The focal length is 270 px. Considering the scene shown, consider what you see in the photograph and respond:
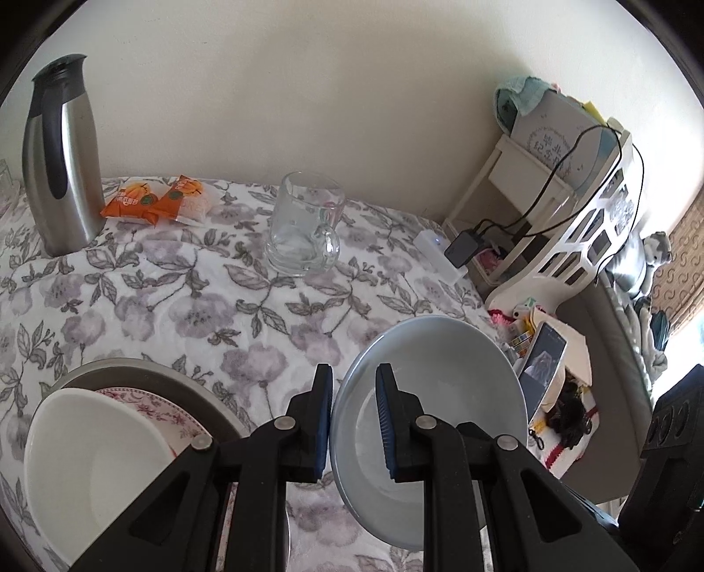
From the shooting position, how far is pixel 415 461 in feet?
0.217

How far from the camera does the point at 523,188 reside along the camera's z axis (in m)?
0.435

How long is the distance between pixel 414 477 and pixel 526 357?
35.9cm

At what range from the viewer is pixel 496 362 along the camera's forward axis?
13.4 centimetres

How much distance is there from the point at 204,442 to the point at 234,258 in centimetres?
29.9

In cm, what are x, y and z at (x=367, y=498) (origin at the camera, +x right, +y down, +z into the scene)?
(0.7, 8.8, 9.8)

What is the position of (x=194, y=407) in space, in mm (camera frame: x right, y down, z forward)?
(-119, 79, 170)

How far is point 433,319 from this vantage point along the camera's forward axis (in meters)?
0.129

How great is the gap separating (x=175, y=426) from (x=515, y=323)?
57.6 centimetres

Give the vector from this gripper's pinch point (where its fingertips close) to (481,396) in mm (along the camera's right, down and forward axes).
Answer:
(77, 20, 9)

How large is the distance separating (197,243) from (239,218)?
0.282 ft

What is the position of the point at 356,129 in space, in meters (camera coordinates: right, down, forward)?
(0.011, -0.329, 0.438)

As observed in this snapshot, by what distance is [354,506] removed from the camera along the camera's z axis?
3.34 inches

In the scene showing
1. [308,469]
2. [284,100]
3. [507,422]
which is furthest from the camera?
[284,100]

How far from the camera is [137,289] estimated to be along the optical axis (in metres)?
0.244

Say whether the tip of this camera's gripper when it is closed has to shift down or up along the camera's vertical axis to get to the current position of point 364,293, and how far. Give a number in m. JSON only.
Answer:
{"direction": "up", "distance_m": 0.047}

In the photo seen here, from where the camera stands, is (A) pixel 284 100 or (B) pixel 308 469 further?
(A) pixel 284 100

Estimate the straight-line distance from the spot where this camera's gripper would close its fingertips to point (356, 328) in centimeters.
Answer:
20.2

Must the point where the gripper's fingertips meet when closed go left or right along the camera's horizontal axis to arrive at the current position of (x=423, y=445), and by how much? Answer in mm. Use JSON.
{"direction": "right", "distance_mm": 22}

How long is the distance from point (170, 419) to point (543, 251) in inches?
21.53

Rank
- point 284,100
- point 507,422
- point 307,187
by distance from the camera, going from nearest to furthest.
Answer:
point 507,422
point 307,187
point 284,100

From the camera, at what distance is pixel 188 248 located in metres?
0.292

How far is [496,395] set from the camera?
134mm

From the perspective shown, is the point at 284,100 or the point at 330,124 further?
the point at 330,124

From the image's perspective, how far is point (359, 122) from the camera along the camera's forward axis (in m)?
0.425

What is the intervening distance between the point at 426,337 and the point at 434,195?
574 mm

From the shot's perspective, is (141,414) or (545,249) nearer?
(141,414)
